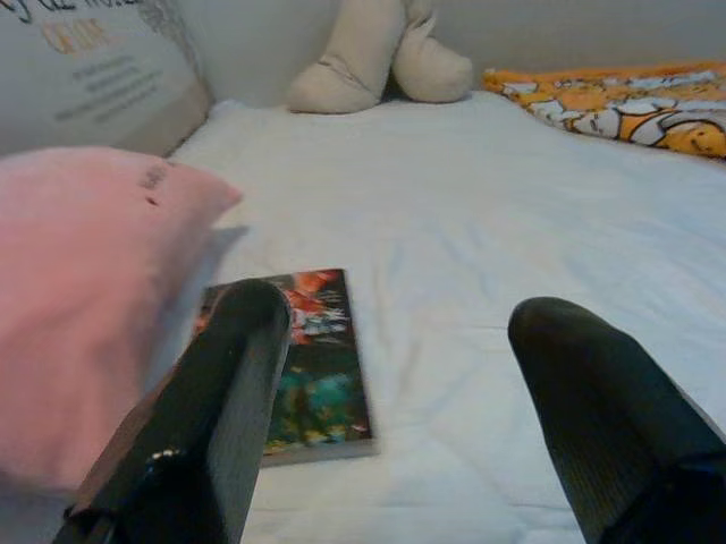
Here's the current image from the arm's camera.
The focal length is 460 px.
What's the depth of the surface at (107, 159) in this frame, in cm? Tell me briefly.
The camera is 43.8 centimetres from the surface at (107, 159).
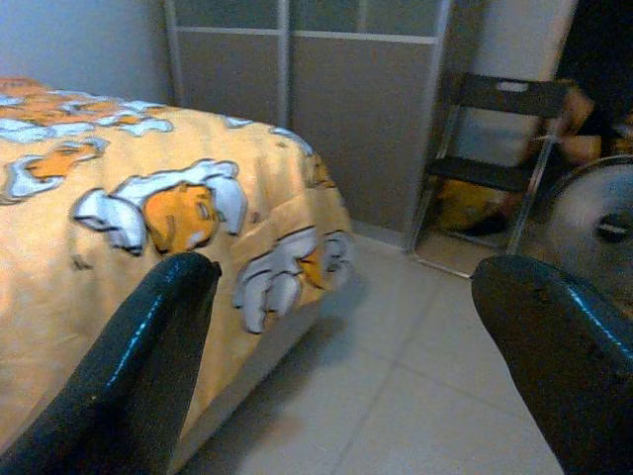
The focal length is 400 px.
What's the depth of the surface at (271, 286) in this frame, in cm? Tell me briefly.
The camera is 80.5 centimetres from the surface at (271, 286).
